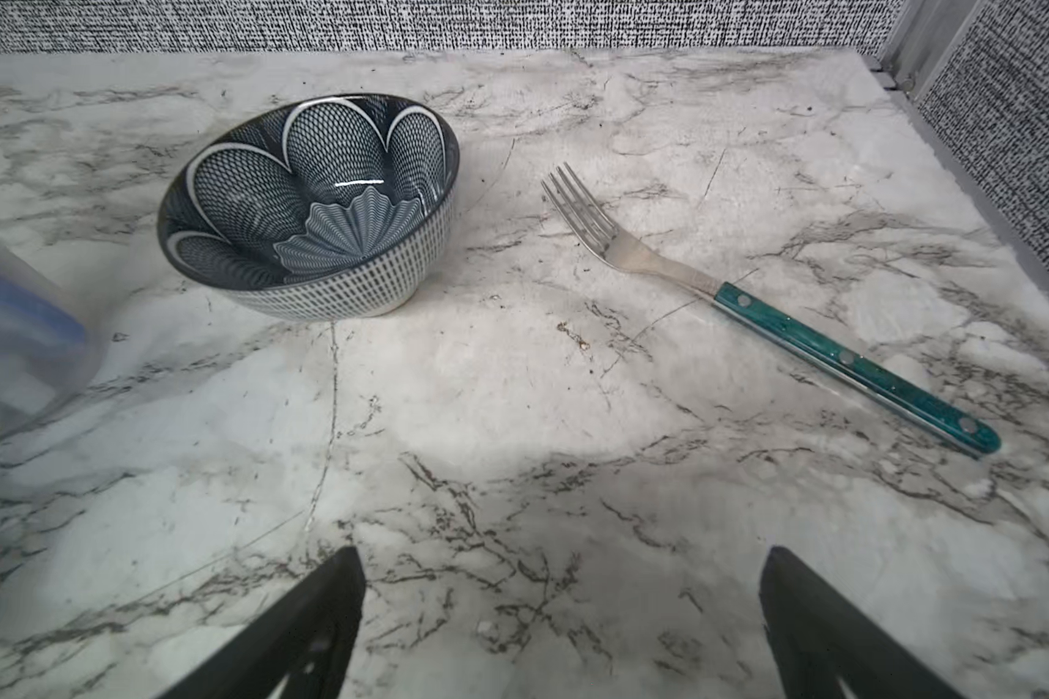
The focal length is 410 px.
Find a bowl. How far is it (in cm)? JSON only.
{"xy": [304, 214], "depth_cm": 20.5}
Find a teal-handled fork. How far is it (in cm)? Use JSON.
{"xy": [610, 242], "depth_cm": 22.5}
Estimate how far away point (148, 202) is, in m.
0.250
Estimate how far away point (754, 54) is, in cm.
33.5
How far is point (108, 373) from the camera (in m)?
0.185
